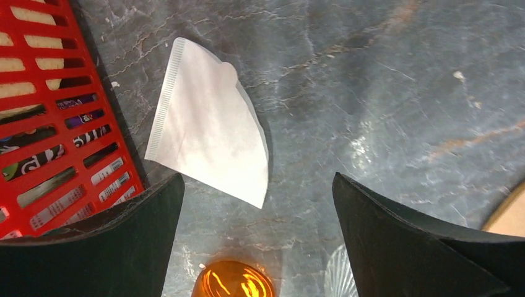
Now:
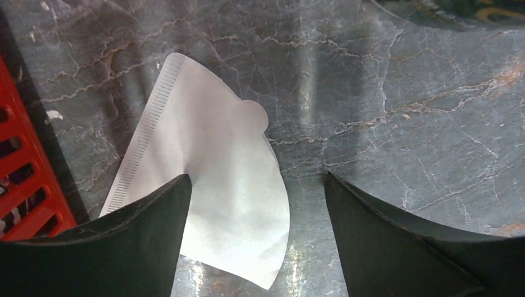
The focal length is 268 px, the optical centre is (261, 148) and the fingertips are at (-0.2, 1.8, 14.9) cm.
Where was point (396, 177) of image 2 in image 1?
[336, 105]
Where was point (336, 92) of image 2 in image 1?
[276, 45]
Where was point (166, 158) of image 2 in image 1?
[181, 108]
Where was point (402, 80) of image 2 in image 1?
[320, 30]
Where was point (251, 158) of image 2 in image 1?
[231, 105]
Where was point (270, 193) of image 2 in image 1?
[248, 133]
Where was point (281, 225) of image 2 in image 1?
[261, 158]
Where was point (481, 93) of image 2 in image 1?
[385, 30]
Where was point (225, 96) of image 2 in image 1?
[210, 62]
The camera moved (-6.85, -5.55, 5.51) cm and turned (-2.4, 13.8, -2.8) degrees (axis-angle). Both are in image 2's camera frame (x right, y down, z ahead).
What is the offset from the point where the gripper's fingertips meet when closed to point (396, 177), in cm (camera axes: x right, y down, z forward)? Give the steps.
In image 1: (336, 105)
Lens distortion: small
Without the rotation = (336, 105) rotated by (2.4, -13.8, 2.8) degrees = (272, 97)
Parallax in x = 272 − 396 = -124 px
Pixels from centre = 272 − 261 = 11 px
Depth = (focal length × move right − pixels from centre × move ahead) ÷ parallax = (268 × (-6.85) − 11 × 5.51) ÷ (-124) = (-1835.8 − 60.61) ÷ (-124) = -1896.41 ÷ (-124) = 15.3 cm
Right of the camera = (x − centre x) × depth ÷ focal length = (396 − 261) × 15.3 ÷ 268 = 7.7 cm
Down from the camera = (y − centre y) × depth ÷ focal length = (177 − 148) × 15.3 ÷ 268 = 1.7 cm
Offset = (right, down, depth) − fingertips = (7.7, 1.7, 15.3) − (-0.2, 1.8, 14.9) = (7.9, -0.1, 0.4) cm
Between the fingers? no
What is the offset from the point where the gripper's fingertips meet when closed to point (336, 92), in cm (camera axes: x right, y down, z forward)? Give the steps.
In image 1: (276, 45)
Lens distortion: small
Without the rotation = (276, 45) rotated by (2.4, -13.8, 2.8) degrees = (216, 30)
Parallax in x = 216 − 336 = -120 px
Pixels from centre = 216 − 261 = -45 px
Depth = (focal length × move right − pixels from centre × move ahead) ÷ parallax = (268 × (-6.85) − (-45) × 5.51) ÷ (-120) = (-1835.8 − (-247.95)) ÷ (-120) = -1587.85 ÷ (-120) = 13.2 cm
Right of the camera = (x − centre x) × depth ÷ focal length = (336 − 261) × 13.2 ÷ 268 = 3.7 cm
Down from the camera = (y − centre y) × depth ÷ focal length = (92 − 148) × 13.2 ÷ 268 = -2.8 cm
Offset = (right, down, depth) − fingertips = (3.7, -2.8, 13.2) − (-0.2, 1.8, 14.9) = (3.9, -4.6, -1.7) cm
Between the fingers? no
